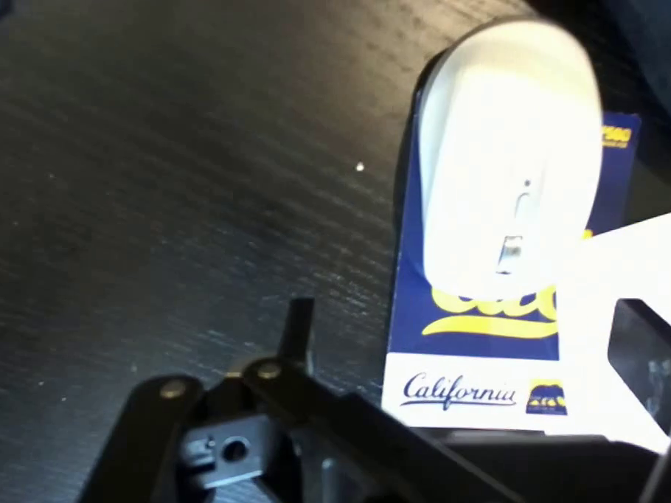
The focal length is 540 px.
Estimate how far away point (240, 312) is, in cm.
21.4
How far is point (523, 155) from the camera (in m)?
0.179
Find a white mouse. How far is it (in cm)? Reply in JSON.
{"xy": [512, 105], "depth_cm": 17.6}
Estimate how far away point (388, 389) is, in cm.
22.9
